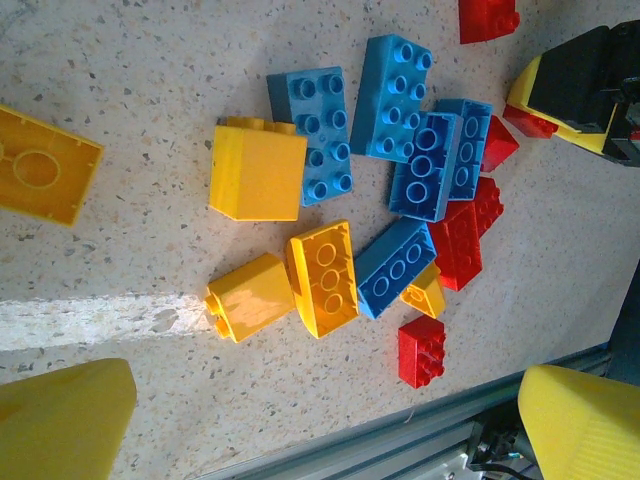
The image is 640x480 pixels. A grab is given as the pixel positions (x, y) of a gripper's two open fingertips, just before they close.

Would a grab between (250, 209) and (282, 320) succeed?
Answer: No

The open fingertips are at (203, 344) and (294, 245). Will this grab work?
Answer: No

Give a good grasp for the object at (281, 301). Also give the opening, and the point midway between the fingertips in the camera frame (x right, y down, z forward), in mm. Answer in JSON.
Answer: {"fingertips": [[229, 252], [259, 333]], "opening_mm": 54, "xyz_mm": [-40, 30, 210]}

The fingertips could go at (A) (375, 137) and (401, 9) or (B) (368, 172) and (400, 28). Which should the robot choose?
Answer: B

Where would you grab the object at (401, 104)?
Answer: [[362, 175], [399, 24]]

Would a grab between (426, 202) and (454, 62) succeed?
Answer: No

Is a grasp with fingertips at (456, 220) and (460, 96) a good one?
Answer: No

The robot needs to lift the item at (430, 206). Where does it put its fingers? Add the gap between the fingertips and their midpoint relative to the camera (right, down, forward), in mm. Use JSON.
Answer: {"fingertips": [[413, 164], [456, 172]], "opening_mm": 42, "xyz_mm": [71, -44, 239]}

